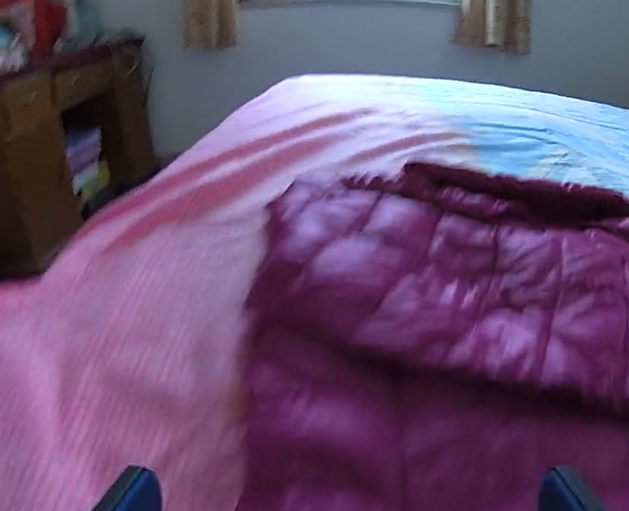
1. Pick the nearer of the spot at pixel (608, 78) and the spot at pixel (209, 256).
spot at pixel (209, 256)
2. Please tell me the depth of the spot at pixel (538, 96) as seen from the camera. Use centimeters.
117.2
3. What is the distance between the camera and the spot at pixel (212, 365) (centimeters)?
22.3
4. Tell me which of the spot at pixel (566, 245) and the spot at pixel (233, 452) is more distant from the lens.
spot at pixel (566, 245)
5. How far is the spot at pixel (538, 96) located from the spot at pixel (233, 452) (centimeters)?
130.8
